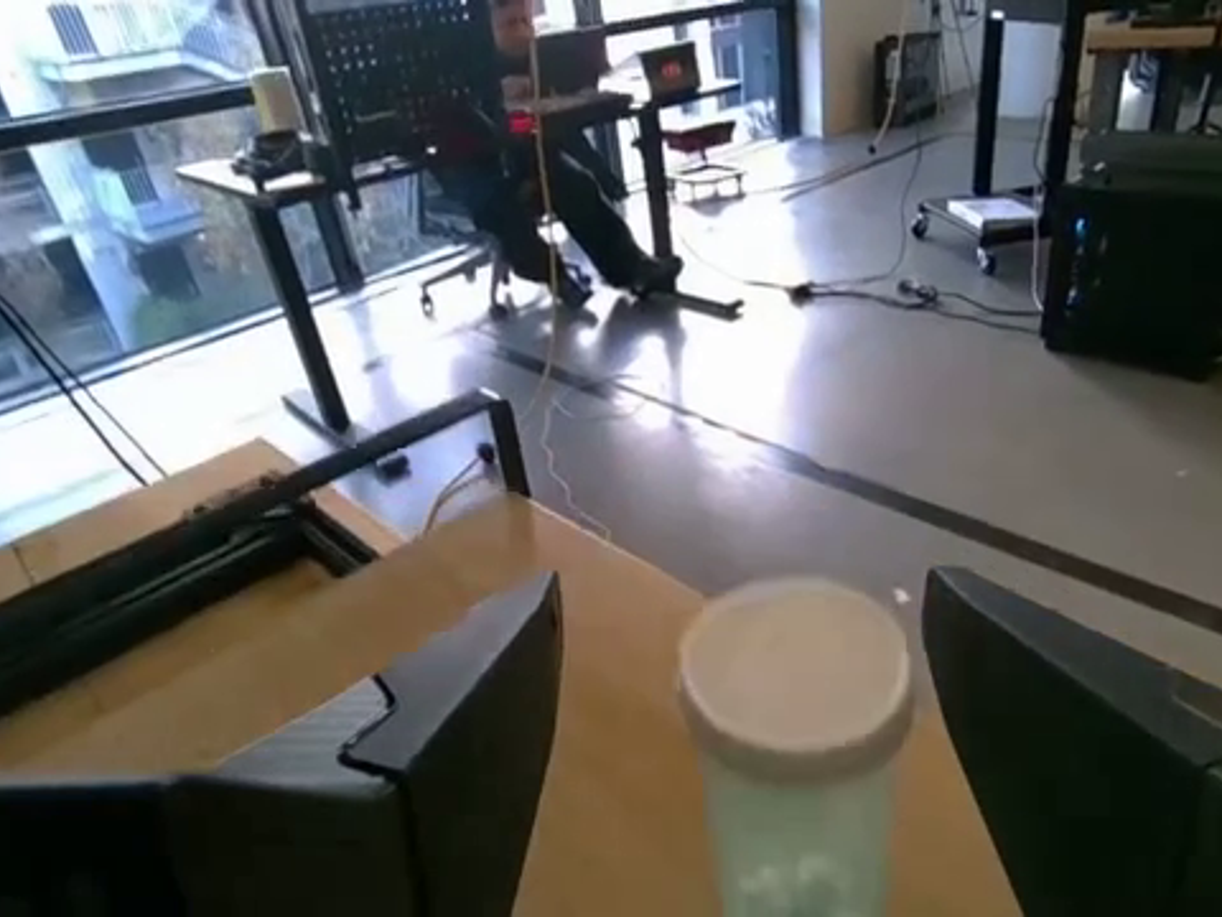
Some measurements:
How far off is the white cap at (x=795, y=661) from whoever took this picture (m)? About 0.093m.
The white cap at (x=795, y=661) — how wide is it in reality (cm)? About 2.5cm.
